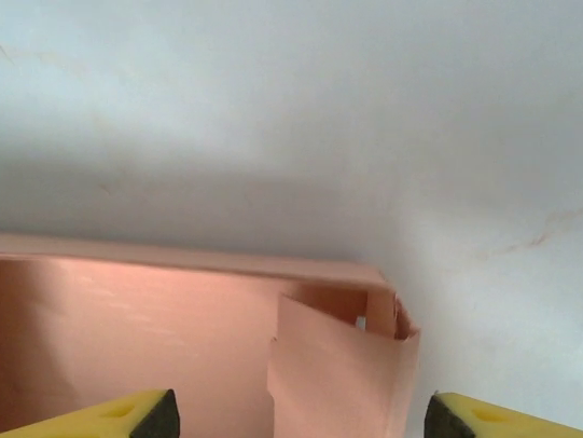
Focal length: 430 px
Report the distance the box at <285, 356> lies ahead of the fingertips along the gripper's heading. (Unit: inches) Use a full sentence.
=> For the fingertips to be even with the box at <285, 356>, the arm must advance 1.7 inches.
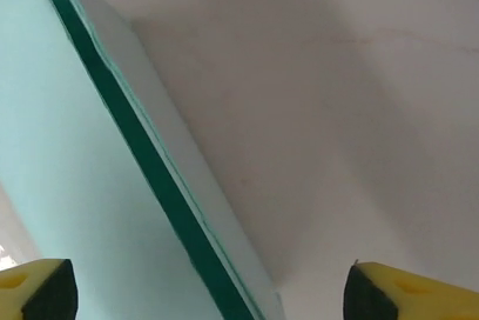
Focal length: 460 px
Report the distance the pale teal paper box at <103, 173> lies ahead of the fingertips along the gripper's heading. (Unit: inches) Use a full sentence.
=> For the fingertips to be even with the pale teal paper box at <103, 173>, the arm must advance 1.4 inches.
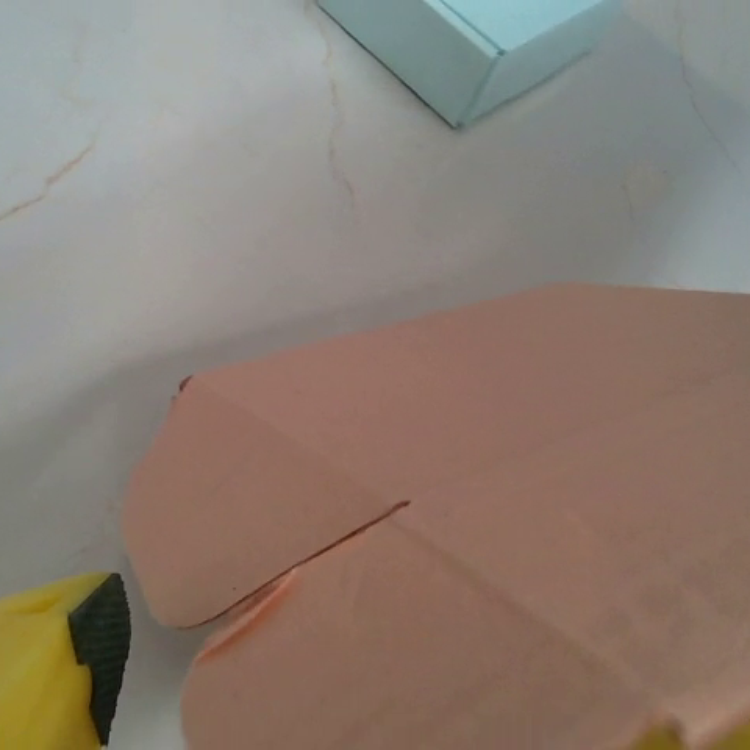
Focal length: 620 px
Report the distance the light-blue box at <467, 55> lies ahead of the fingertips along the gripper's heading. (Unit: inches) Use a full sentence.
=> For the fingertips to be even with the light-blue box at <467, 55>, the arm must advance 9.7 inches.
